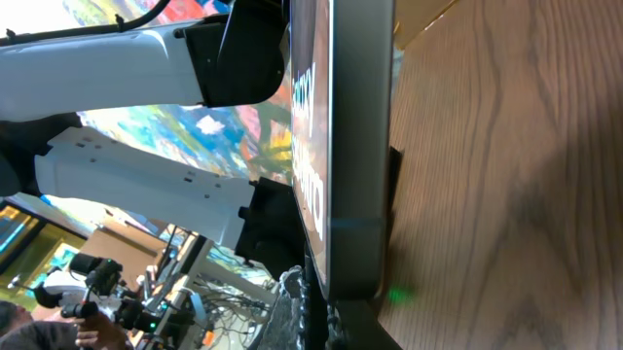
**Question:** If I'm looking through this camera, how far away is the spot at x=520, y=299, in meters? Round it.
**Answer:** The camera is 0.23 m from the spot at x=520, y=299.

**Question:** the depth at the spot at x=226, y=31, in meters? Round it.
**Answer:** That's 0.20 m.

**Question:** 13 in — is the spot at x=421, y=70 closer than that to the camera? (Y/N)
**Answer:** N

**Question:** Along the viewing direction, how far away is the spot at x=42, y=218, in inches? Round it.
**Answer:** The camera is 165 in from the spot at x=42, y=218.

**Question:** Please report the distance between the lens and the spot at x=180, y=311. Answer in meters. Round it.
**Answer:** 1.27 m from the camera.

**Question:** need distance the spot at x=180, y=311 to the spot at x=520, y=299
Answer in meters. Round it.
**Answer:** Estimated: 1.33 m.

